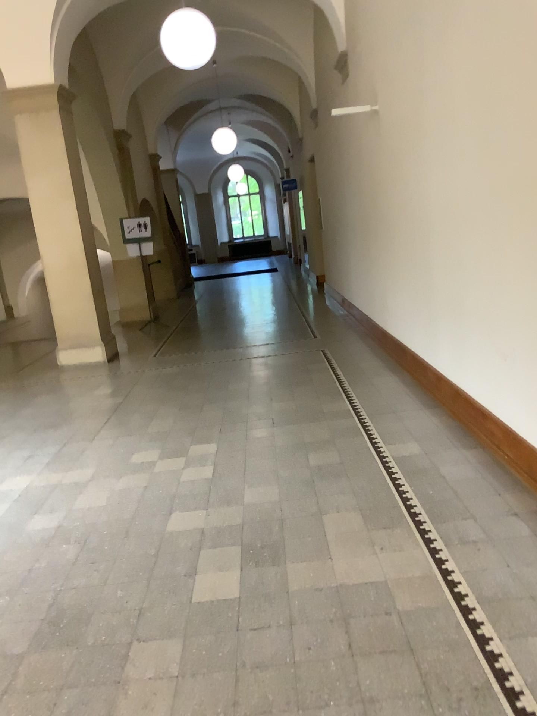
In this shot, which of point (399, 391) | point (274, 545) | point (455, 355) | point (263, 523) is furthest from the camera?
point (399, 391)

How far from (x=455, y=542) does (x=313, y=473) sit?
42.3 inches

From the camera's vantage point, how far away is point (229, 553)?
8.98 ft

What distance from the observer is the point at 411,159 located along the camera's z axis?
4.48 m

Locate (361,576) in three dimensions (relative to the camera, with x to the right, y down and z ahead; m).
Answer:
(0.39, 0.94, 2.45)

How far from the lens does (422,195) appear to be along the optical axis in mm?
4305

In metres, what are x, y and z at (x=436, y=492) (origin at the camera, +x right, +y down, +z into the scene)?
(0.88, 0.74, 3.09)

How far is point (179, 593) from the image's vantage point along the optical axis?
2.48m

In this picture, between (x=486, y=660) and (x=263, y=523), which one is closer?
(x=486, y=660)

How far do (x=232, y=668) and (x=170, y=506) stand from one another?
1339 millimetres

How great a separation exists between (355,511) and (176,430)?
1.87m

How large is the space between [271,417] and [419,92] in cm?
257

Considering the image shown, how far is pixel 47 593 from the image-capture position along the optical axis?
2.59 metres

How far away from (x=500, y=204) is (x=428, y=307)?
1.51 metres

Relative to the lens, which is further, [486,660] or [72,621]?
[72,621]

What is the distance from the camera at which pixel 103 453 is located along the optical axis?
417cm

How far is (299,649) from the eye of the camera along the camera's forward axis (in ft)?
6.83

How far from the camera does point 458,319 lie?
12.6 feet

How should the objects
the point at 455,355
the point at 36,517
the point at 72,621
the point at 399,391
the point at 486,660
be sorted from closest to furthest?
the point at 486,660, the point at 72,621, the point at 36,517, the point at 455,355, the point at 399,391

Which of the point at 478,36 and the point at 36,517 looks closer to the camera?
the point at 478,36

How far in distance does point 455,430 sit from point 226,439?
5.14 ft

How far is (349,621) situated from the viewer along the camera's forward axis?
2.19 meters

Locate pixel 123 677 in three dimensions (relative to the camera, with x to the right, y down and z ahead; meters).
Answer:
(-0.50, 1.12, 2.04)
